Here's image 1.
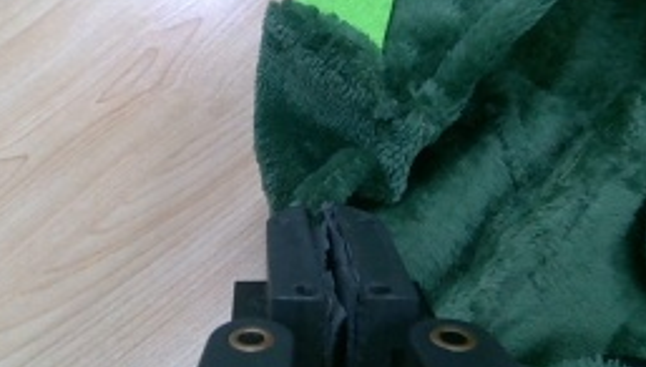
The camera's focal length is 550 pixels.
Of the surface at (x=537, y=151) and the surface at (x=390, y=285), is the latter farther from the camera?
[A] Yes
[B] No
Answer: [B] No
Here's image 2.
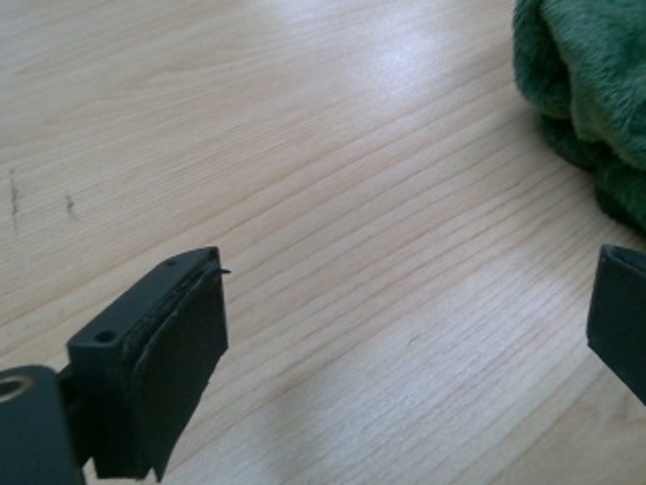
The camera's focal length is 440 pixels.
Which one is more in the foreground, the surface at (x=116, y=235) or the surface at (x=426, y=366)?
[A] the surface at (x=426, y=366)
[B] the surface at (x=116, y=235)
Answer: [A] the surface at (x=426, y=366)
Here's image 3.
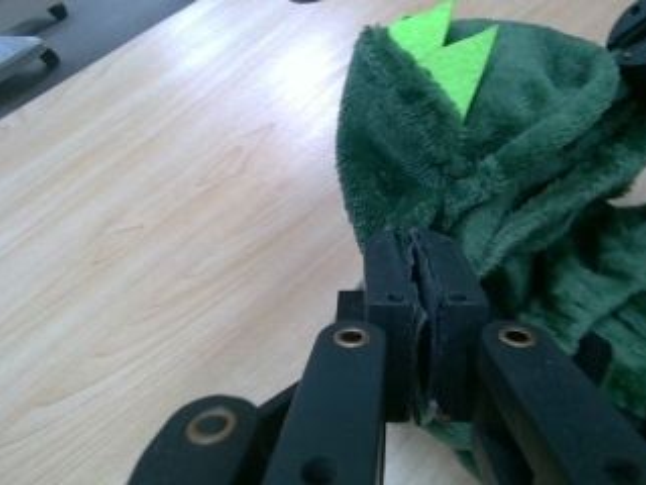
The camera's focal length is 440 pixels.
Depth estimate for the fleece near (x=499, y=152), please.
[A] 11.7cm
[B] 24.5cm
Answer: [A] 11.7cm
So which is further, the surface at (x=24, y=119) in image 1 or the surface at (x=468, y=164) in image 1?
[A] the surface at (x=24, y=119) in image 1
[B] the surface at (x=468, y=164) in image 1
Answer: [A] the surface at (x=24, y=119) in image 1
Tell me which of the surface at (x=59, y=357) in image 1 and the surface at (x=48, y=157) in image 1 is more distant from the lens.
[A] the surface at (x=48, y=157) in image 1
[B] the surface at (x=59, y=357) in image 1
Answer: [A] the surface at (x=48, y=157) in image 1
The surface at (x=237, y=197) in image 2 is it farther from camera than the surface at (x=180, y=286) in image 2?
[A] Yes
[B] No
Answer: [A] Yes
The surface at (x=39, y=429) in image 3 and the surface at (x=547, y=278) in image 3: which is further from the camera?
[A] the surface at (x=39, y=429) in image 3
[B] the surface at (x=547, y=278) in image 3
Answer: [A] the surface at (x=39, y=429) in image 3
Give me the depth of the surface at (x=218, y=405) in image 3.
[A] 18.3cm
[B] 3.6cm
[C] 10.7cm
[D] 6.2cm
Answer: [D] 6.2cm
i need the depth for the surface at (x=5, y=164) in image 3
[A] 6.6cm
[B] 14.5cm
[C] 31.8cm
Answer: [C] 31.8cm
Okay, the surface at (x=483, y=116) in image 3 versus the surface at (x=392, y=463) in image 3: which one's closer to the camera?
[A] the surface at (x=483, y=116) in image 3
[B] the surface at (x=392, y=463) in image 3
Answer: [A] the surface at (x=483, y=116) in image 3
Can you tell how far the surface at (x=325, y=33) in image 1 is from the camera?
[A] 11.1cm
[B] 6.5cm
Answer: [A] 11.1cm
